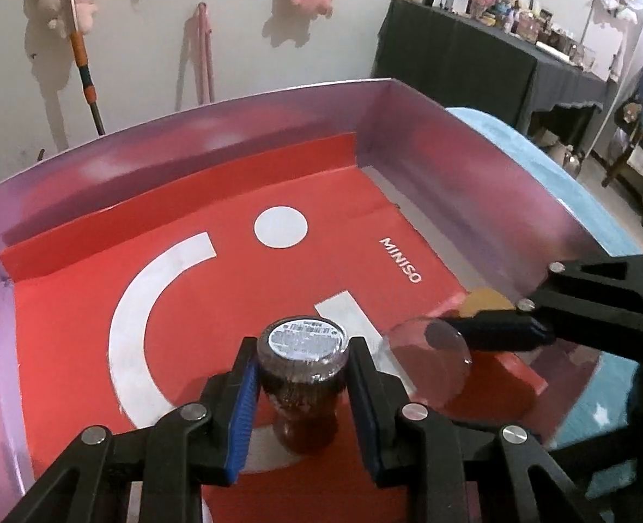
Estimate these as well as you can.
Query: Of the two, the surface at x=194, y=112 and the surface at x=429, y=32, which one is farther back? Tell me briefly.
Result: That would be the surface at x=429, y=32.
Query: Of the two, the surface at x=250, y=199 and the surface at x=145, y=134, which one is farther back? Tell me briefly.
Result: That would be the surface at x=250, y=199.
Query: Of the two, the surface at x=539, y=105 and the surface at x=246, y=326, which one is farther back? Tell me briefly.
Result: That would be the surface at x=539, y=105.
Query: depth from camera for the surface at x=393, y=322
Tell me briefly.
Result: Roughly 17.2 centimeters from the viewpoint.
